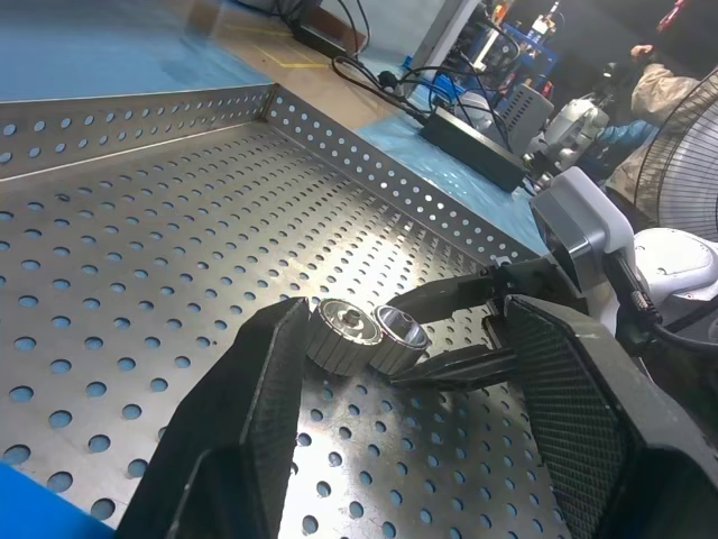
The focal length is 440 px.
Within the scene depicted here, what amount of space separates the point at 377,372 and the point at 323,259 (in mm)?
93

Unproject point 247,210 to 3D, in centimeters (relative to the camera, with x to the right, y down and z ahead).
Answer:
(-7.3, -4.1, 29.3)

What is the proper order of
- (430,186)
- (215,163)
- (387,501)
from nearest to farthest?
(387,501), (215,163), (430,186)

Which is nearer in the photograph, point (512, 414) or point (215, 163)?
point (512, 414)

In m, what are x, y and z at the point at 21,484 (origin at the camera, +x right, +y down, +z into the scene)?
(-0.060, 0.038, 0.078)

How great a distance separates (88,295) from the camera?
17.9 centimetres

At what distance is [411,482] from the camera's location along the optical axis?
7.52 inches

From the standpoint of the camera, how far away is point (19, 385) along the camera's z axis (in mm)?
141

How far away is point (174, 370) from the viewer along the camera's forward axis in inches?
6.86

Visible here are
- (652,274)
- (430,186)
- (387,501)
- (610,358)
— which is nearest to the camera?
(610,358)

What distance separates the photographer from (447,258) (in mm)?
403

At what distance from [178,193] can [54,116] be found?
73 millimetres

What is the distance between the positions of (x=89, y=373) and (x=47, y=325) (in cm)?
2.6

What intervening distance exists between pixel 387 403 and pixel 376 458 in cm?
3.4

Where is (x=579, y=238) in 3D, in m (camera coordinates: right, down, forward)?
(0.098, -0.015, 0.195)

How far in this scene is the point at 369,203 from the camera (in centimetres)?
41.0

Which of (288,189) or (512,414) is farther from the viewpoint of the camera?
(288,189)

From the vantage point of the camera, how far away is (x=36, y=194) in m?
0.204

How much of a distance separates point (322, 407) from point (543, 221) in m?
0.137

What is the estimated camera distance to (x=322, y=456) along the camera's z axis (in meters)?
0.179

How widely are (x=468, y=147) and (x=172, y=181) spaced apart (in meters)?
0.595

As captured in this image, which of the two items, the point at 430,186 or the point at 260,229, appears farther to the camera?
the point at 430,186

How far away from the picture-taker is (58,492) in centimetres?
12.6
